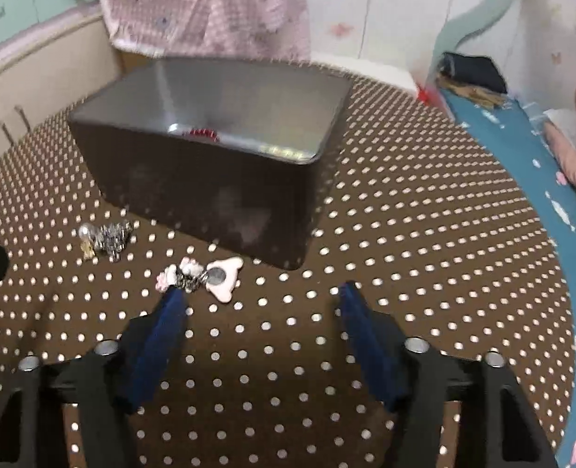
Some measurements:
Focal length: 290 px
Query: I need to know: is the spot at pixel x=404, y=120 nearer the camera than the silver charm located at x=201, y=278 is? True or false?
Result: False
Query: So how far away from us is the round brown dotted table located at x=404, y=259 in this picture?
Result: 157 millimeters
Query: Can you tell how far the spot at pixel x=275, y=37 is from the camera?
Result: 929 millimeters
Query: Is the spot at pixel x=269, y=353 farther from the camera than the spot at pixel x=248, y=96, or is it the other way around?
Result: The spot at pixel x=248, y=96
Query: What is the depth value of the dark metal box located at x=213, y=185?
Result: 119 millimeters
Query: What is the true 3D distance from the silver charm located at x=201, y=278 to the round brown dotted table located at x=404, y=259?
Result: 111 millimeters
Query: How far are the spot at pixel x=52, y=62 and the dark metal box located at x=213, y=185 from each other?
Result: 913 millimeters
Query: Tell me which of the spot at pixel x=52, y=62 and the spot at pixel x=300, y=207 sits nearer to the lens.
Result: The spot at pixel x=300, y=207
